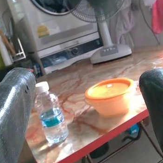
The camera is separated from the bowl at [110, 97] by 43 cm.
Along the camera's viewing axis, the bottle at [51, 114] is 42 cm out.
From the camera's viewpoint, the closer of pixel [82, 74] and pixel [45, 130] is pixel [45, 130].
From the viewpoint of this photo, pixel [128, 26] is 135 cm away.
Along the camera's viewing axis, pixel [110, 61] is 103 cm out.
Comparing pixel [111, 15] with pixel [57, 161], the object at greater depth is pixel [111, 15].
